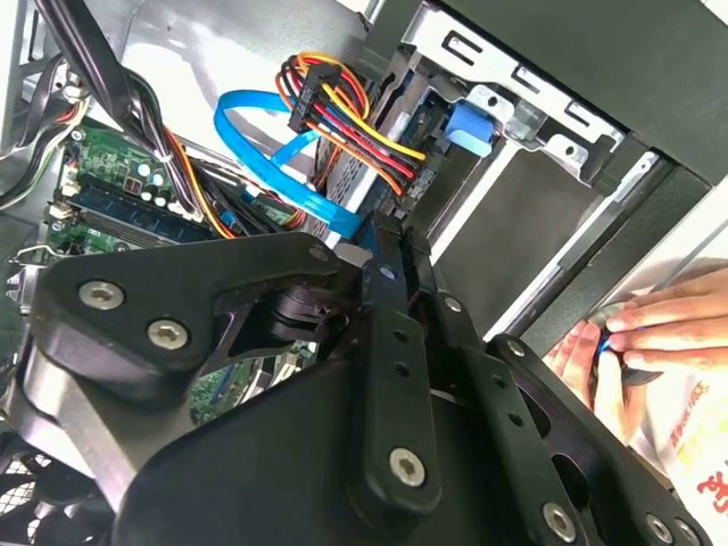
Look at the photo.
Given the point at (x=471, y=346) and the disk at (x=370, y=183), the farther one from the lens is the disk at (x=370, y=183).
The camera's distance to the point at (x=93, y=61) comes out to 164 mm.
Relative to the camera, the point at (x=29, y=493) sits at a depth of 311 mm.
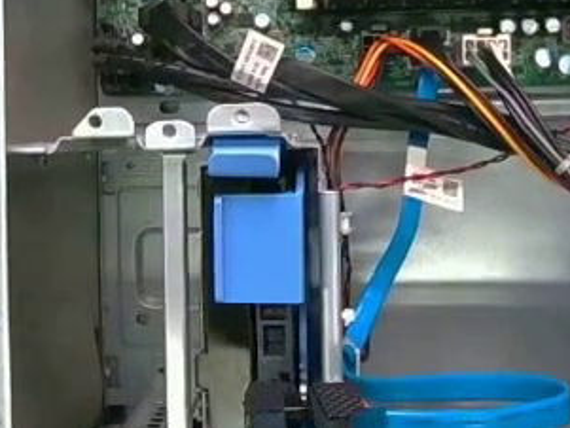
Given the point at (x=478, y=93) and the point at (x=283, y=364), the farther one from the lens is the point at (x=478, y=93).
The camera's distance to the point at (x=387, y=42) comes out to 281 mm.
Relative to the camera, the point at (x=334, y=404) sits at a depth of 157 mm.
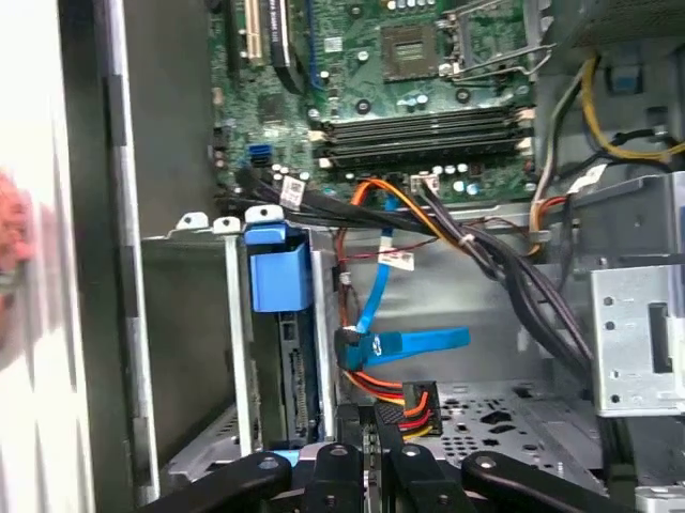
Given the cage at (x=202, y=330) and the point at (x=71, y=45), the farther one from the lens is the cage at (x=202, y=330).
The camera's distance to the point at (x=198, y=286) comes out to 297 mm.
Relative to the camera, the point at (x=370, y=286) sits at a depth of 342 mm.
